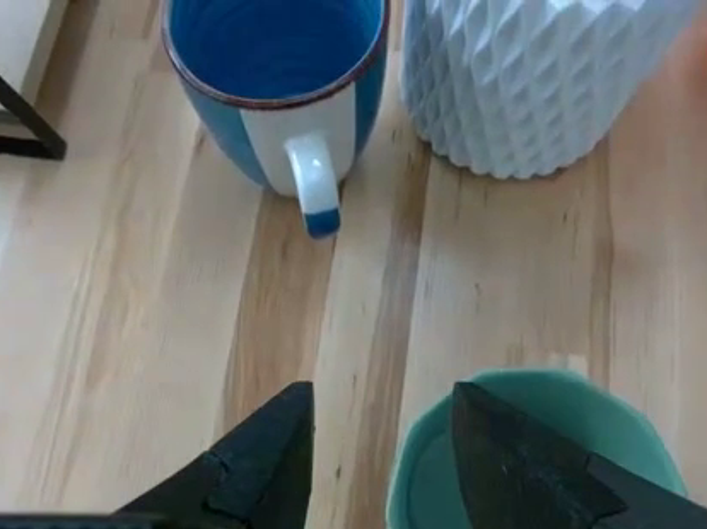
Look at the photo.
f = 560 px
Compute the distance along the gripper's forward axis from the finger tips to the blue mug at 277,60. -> 7.8 in ahead.
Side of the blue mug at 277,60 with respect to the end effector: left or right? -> Left, as far as I can tell.
